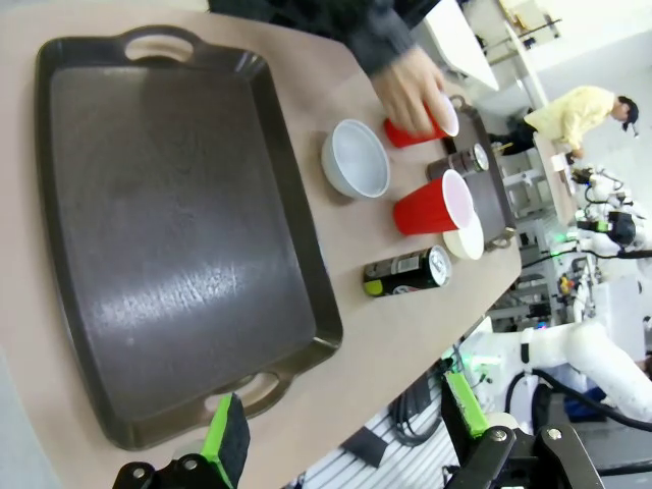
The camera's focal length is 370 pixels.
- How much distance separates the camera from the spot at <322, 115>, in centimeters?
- 55 centimeters
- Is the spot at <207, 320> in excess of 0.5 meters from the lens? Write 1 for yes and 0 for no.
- 0
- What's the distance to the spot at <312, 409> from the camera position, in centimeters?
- 44 centimeters
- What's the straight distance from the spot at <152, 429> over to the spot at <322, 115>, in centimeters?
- 48 centimeters
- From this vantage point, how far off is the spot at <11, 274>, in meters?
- 0.24 meters
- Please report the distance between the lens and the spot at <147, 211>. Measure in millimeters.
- 341 millimeters
